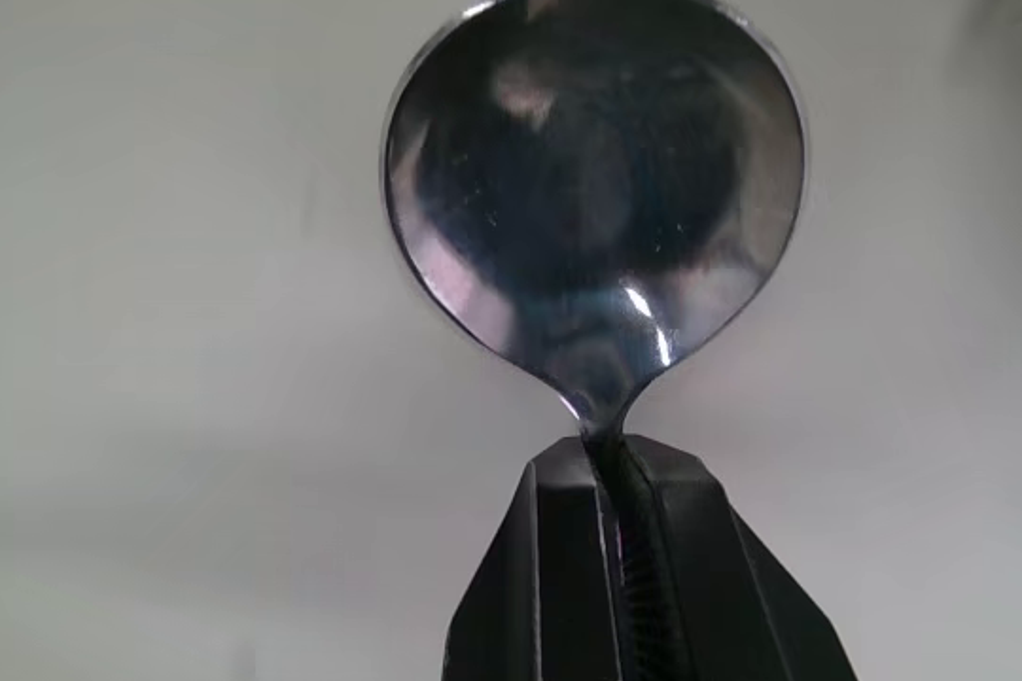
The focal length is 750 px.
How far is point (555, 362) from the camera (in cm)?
9.0
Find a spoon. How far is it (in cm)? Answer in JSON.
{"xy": [597, 188], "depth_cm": 8.7}
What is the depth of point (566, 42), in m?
0.08
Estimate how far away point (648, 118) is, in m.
0.08
